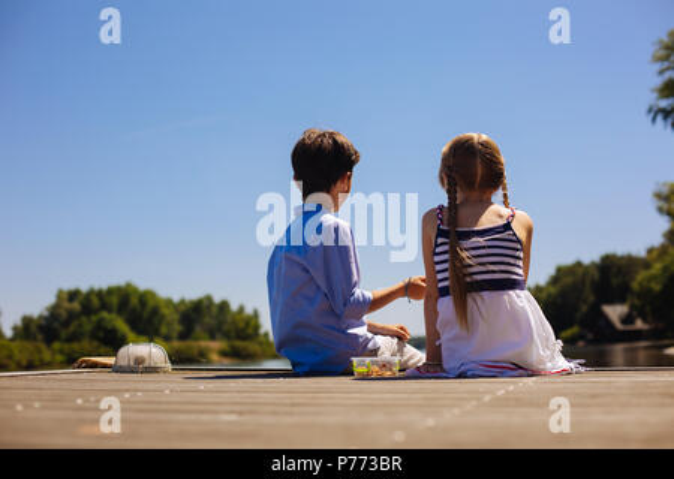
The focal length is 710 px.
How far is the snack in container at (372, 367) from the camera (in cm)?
343.6
